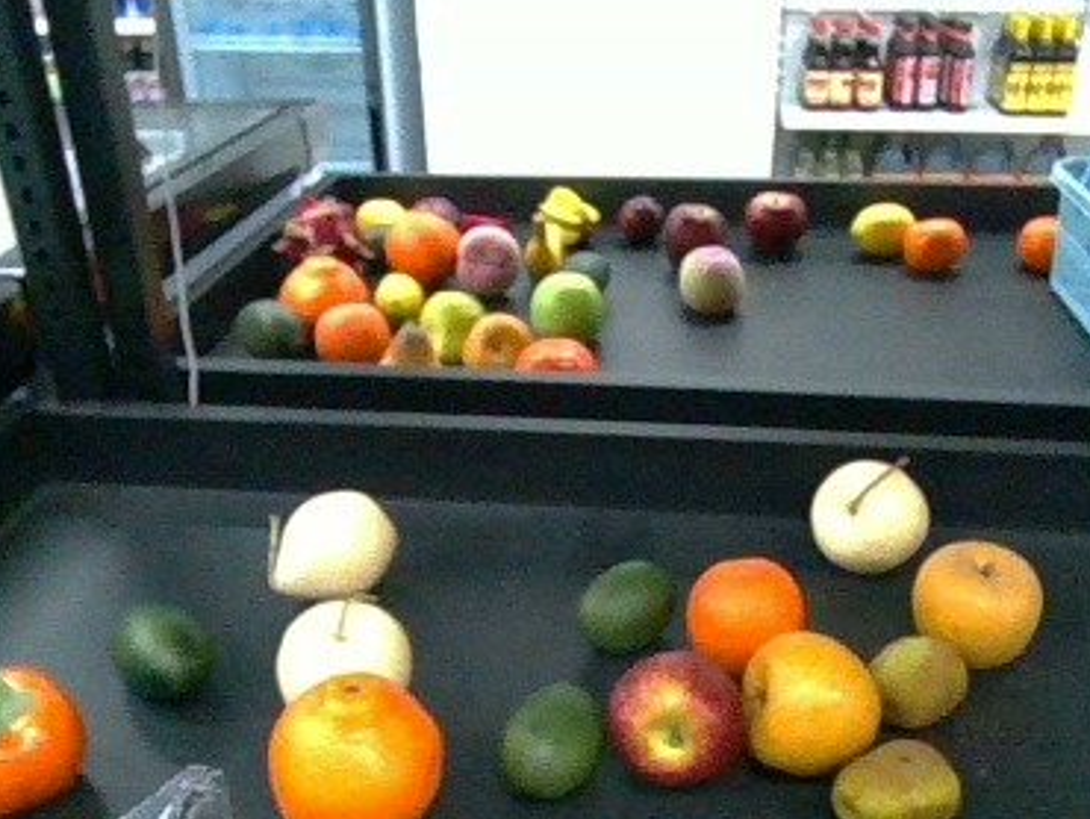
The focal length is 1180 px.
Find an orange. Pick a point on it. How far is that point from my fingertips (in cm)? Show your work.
Where the fingertips would meet: pixel (693, 817), depth: about 10.0 cm
Orange: pixel (354, 746), depth: about 63.7 cm
Forward = object depth - fingertip depth = 63.7 - 10.0 = 53.7 cm
Right of the fingertips: about -14.2 cm
Down from the fingertips: about 8.2 cm
Distance = sqrt(forward^2 + right^2 + down^2) = sqrt(53.7^2 + (-14.2)^2 + 8.2^2) = 56.1 cm
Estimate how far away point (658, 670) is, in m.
0.717
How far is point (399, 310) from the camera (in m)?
1.553
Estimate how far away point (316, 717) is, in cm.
64.5
